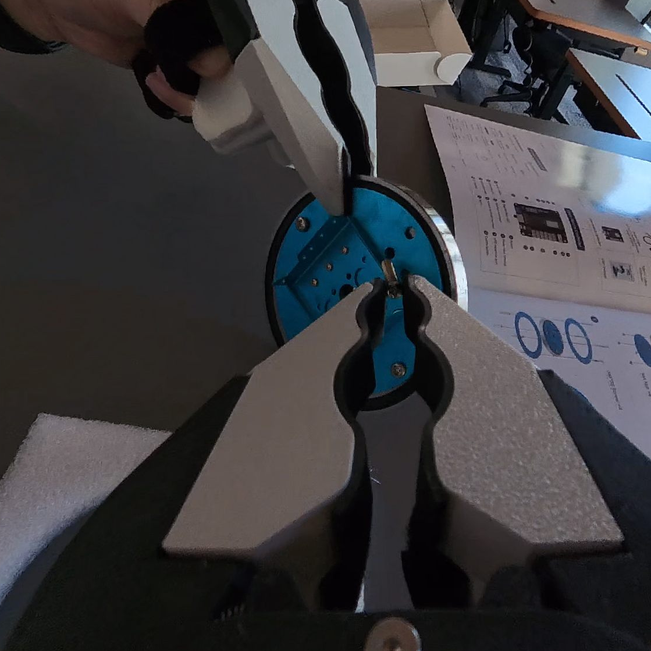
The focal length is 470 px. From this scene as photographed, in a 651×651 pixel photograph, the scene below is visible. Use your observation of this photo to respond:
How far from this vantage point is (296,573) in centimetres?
7.0

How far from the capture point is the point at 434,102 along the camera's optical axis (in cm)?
39.5

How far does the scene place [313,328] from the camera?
11.1 centimetres

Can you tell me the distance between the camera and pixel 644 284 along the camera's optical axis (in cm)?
28.3

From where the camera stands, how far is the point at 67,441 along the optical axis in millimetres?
177

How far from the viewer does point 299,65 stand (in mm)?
172

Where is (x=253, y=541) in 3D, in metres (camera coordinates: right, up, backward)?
(-0.009, -0.030, -0.067)

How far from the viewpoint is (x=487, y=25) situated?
300.7cm

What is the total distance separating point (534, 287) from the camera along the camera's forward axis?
0.273 metres

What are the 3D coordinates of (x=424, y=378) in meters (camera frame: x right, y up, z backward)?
(0.024, -0.012, -0.106)

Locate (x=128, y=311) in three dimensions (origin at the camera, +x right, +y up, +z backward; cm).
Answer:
(-8.3, 0.6, -22.5)

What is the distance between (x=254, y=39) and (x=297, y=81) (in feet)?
0.059

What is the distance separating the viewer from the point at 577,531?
61 mm
